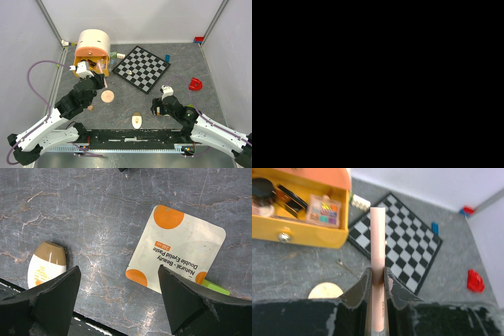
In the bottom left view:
How much approach distance remains between the fingertips and the cream bottle at pixel <47, 264> in metres? Leave out the unit.
Answer: 0.046
How far am I from the white-orange sachet at pixel <178, 247>, measured at the fingertips in metres? Leave out the unit.
Answer: 0.098
Say whether the cream bottle at pixel <47, 264> is left of the gripper. Write 1 for yes and 0 for no.
Answer: 1
